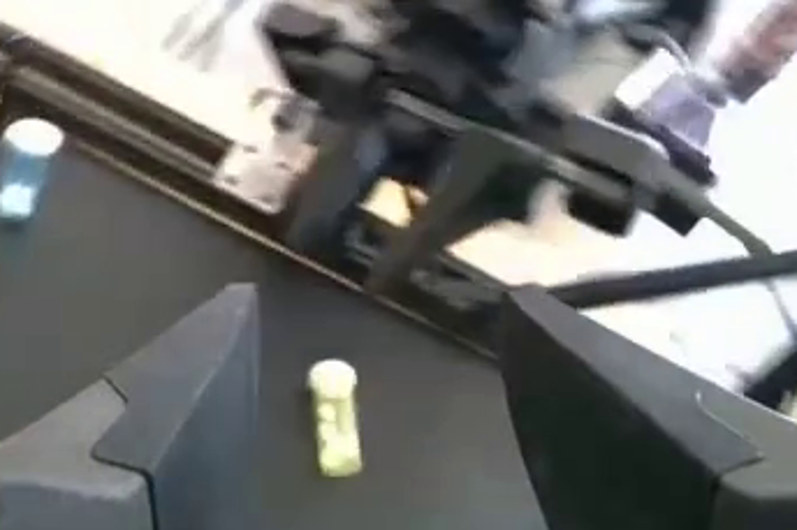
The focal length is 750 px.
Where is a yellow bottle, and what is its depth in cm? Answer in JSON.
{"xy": [332, 373], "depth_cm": 44.7}
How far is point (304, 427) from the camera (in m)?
0.438
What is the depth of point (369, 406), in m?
0.473
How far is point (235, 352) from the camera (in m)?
0.088
